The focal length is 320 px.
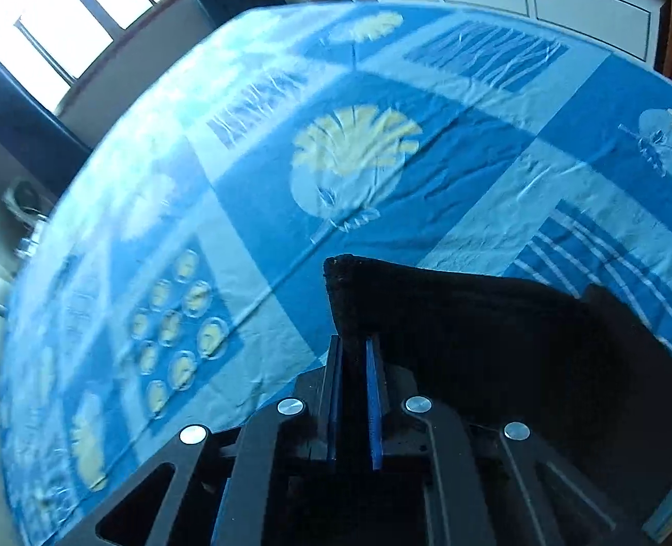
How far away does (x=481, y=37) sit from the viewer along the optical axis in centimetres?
27.4

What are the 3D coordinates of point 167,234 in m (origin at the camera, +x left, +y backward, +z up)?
(0.211, -0.354, 0.047)

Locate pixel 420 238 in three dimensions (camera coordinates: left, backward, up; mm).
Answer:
(-55, -203, 23)

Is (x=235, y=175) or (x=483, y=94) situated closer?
(x=483, y=94)

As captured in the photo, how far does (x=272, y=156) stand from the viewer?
12.49 inches

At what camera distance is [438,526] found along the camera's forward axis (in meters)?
0.042

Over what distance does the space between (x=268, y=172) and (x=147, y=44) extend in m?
2.777

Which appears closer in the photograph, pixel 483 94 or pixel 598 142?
pixel 598 142

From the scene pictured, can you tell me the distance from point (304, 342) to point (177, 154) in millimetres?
427

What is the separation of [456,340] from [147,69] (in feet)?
9.878

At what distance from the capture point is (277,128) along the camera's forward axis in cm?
33.9

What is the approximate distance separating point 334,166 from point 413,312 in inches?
6.86

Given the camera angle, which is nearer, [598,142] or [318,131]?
[598,142]

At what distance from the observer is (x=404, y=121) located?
0.842 ft

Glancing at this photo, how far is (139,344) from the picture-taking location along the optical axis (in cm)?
29.7

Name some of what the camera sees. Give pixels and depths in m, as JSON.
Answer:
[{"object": "black pants", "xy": [480, 327], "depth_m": 0.136}, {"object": "cover", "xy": [351, 147], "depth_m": 0.270}]

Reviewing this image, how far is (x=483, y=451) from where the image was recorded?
0.063 m

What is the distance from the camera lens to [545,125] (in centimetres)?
19.3
